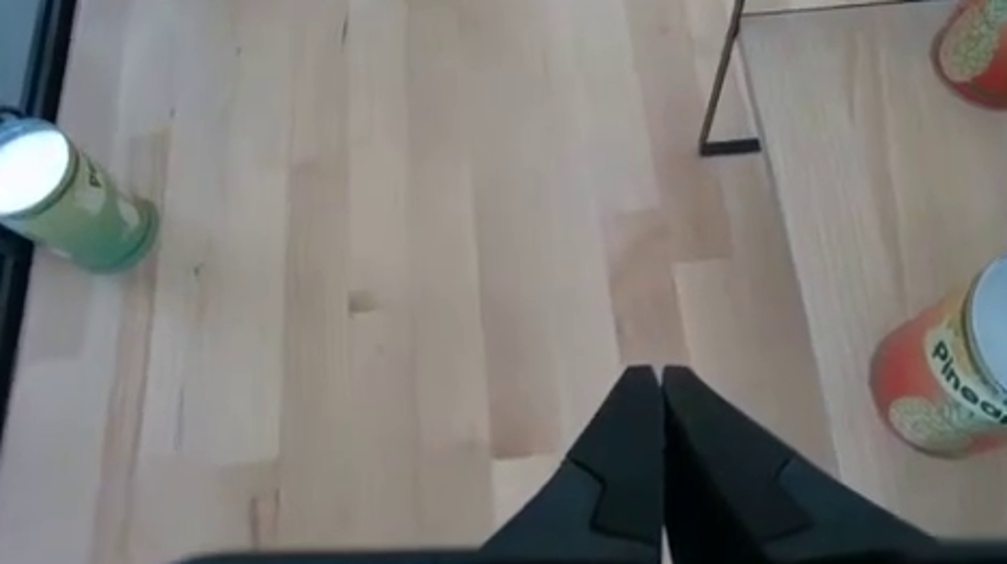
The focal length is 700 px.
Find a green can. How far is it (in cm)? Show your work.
Position in the image: (31, 183)
Opposite edges: (34, 242), (81, 152)
Size in pixels = √((81 - 34)² + (242 - 152)²) = 102 px
Actual size ≈ 6.7 cm
Distance = focal length × actual size / size in pixels = 700 × 6.7 / 102 = 46.0 cm
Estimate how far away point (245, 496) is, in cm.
45.6
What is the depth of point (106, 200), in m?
0.467
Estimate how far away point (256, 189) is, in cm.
53.5
